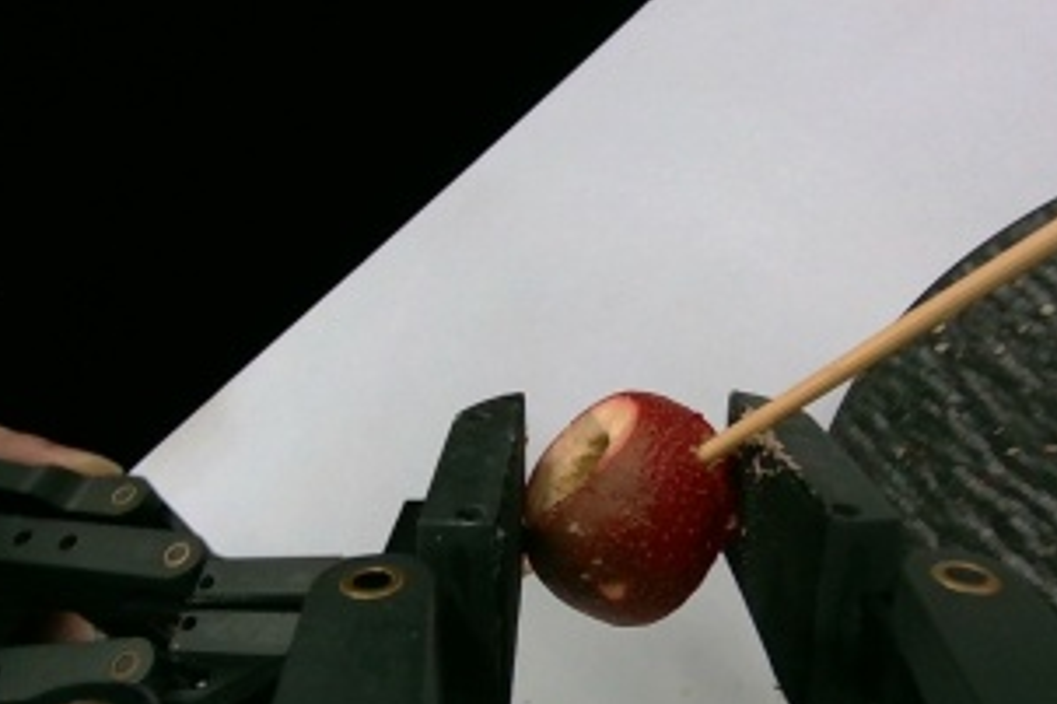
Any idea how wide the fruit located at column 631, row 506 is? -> approx. 0.026 meters
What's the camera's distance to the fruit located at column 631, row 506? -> approx. 0.095 meters
